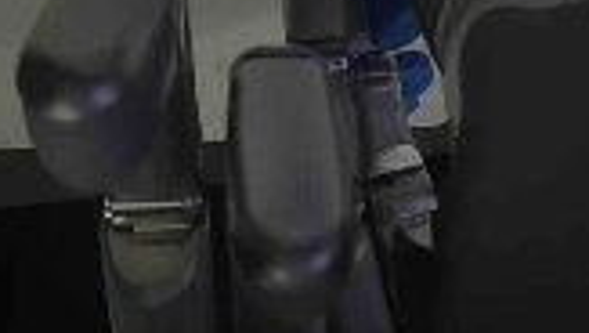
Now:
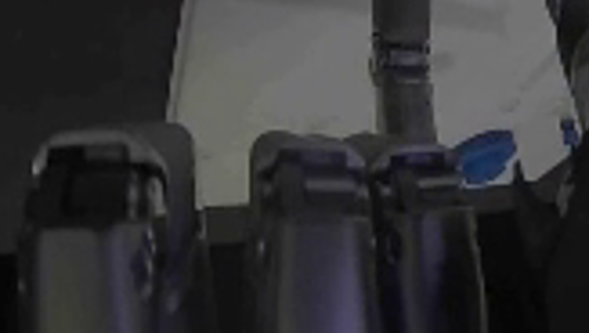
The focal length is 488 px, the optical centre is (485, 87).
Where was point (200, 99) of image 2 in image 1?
out of view
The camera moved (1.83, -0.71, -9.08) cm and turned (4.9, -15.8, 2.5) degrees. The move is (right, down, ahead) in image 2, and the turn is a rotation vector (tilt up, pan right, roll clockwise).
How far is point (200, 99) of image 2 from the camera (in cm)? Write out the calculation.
Same point in image 1: out of view, so can't triangulate
Estimated depth ≈ 20.5 cm
